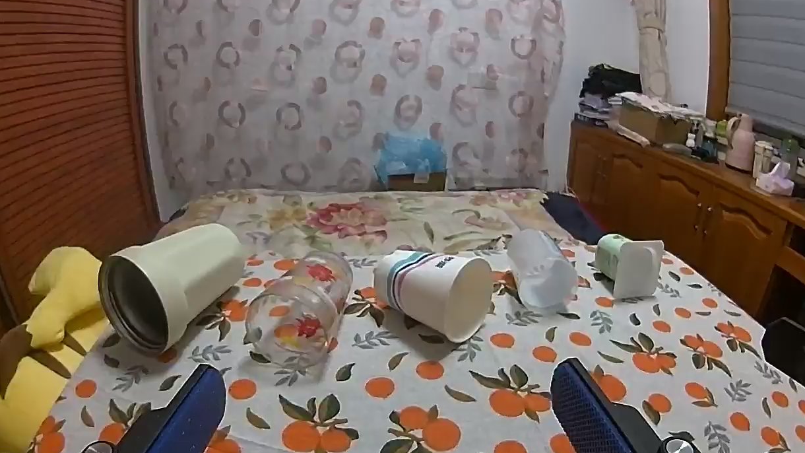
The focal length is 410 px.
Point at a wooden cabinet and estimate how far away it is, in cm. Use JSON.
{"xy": [686, 197], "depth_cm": 132.1}
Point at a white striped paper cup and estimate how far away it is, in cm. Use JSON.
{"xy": [436, 290], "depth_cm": 30.6}
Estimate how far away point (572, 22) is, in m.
1.95
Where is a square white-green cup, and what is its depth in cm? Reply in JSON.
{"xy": [631, 264], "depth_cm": 37.1}
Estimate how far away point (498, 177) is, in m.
2.28
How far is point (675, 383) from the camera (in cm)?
26.0
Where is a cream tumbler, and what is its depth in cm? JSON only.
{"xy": [168, 283], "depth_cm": 28.4}
